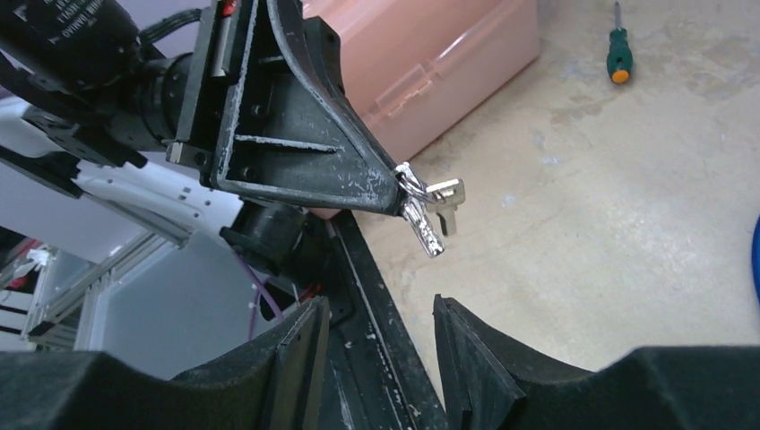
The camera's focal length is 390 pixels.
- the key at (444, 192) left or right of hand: right
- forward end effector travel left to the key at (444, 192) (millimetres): 37
